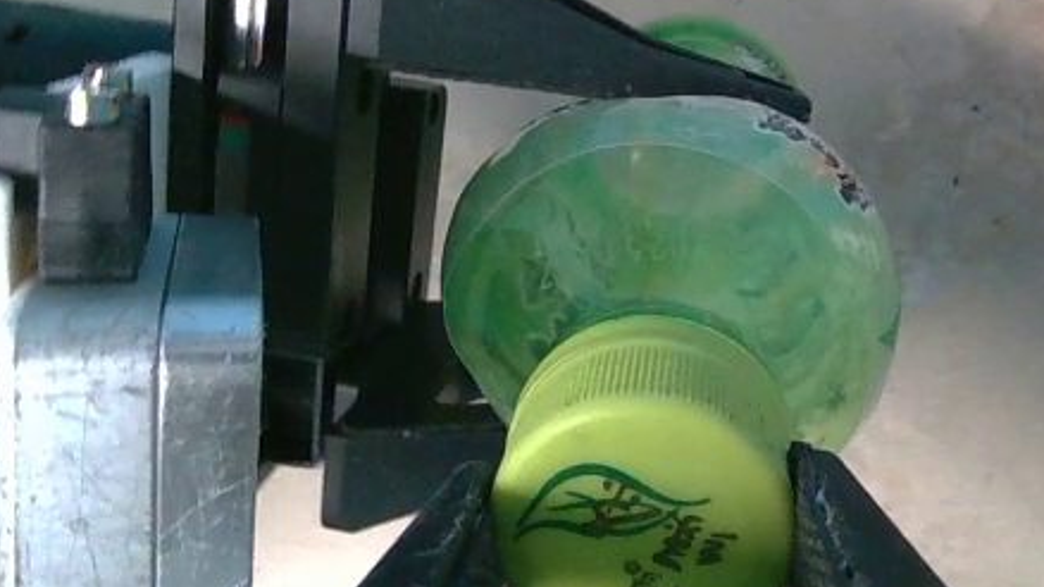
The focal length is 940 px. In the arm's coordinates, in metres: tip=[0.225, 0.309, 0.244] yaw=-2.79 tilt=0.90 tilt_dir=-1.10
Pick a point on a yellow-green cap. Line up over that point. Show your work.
Yellow-green cap: at (642, 502)
Going straight down, the gripper lands at: (648, 506)
Gap right in the picture: about 0.001 m
Gap up in the picture: about 0.000 m
Picture right, in the arm's axes = (cos(yaw), sin(yaw)) = (cos(-2.79), sin(-2.79)) = (-0.939, -0.344)
Picture up, in the arm's axes = (-sin(yaw), cos(yaw)) = (0.344, -0.939)
Move = gap right * picture right + gap up * picture up = 0.001 * (-0.939, -0.344) + 0.000 * (0.344, -0.939) = (-0.001, 0.000) m
Target = tip + move = (0.225, 0.309) + (-0.001, 0.000) = (0.224, 0.309) m
Distance to move = sqrt((-0.001)^2 + 0.000^2) = 0.001 m
Lined up before the move (within 0.02 m)? 0.001 < 0.02, so yes
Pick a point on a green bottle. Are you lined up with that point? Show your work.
Green bottle: at (673, 287)
Going straight down, the gripper lands at: (648, 506)
Gap right in the picture: about 0.001 m
Gap up in the picture: about 0.028 m
Picture right, in the arm's axes = (cos(yaw), sin(yaw)) = (cos(-2.79), sin(-2.79)) = (-0.939, -0.344)
Picture up, in the arm's axes = (-sin(yaw), cos(yaw)) = (0.344, -0.939)
Move = gap right * picture right + gap up * picture up = 0.001 * (-0.939, -0.344) + 0.028 * (0.344, -0.939) = (0.009, -0.027) m
Target = tip + move = (0.225, 0.309) + (0.009, -0.027) = (0.234, 0.282) m
Distance to move = sqrt(0.009^2 + (-0.027)^2) = 0.028 m
Lined up (within 0.02 m)? 0.028 >= 0.02, so no
